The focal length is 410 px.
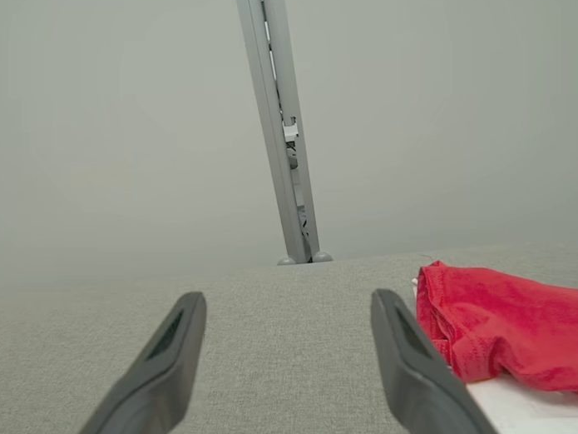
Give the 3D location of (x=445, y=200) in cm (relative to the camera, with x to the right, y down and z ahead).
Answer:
(28.3, -2.9, 75.4)

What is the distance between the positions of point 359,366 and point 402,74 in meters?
0.530

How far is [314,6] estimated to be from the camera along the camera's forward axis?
67.1cm

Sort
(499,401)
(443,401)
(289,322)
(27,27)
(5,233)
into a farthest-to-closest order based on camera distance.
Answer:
(5,233) > (27,27) > (289,322) > (499,401) > (443,401)

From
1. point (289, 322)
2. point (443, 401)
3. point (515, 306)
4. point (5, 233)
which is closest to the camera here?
point (443, 401)

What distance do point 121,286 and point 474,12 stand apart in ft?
2.118

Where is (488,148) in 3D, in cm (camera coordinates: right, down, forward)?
(33.7, -11.4, 71.3)

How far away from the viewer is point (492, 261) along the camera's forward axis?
1.474 ft

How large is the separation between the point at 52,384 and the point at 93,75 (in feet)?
1.850

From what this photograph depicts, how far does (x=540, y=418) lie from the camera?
0.227 meters

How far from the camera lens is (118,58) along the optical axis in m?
0.717

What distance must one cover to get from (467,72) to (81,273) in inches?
32.99

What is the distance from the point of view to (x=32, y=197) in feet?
2.708

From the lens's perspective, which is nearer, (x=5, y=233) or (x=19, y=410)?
(x=19, y=410)

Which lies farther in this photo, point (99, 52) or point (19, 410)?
point (99, 52)

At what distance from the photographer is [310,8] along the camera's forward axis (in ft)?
2.207

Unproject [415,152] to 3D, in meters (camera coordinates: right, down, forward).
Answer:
(0.219, -0.110, 0.732)

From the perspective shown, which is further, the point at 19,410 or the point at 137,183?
the point at 137,183

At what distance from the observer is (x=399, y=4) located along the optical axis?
0.656m

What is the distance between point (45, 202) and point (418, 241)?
745 millimetres

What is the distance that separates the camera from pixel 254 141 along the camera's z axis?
746mm

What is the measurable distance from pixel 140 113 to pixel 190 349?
0.733 m

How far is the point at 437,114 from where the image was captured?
70.5cm
